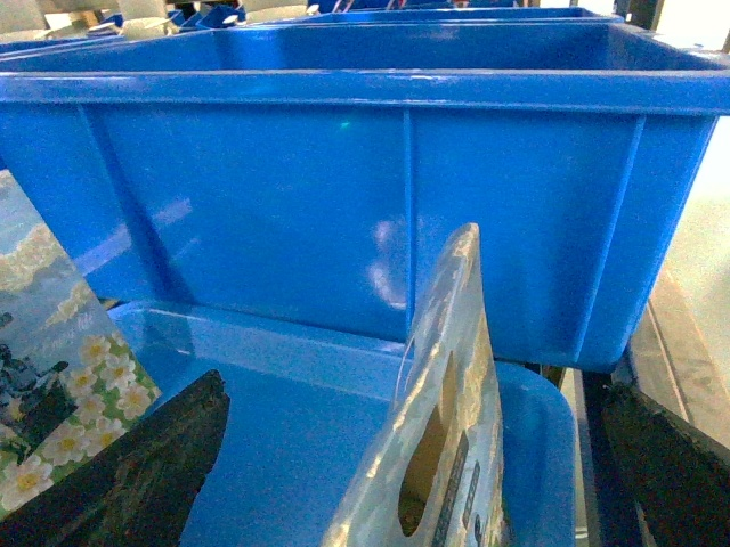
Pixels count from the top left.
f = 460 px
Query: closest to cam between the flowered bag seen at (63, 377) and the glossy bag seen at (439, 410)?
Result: the glossy bag
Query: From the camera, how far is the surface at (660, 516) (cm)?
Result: roughly 8.4 centimeters
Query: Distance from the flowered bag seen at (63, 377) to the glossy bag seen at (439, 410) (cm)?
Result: roughly 23.4 centimeters
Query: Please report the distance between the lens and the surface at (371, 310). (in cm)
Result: roughly 28.4 centimeters
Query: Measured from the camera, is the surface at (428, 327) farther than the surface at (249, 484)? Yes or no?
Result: no
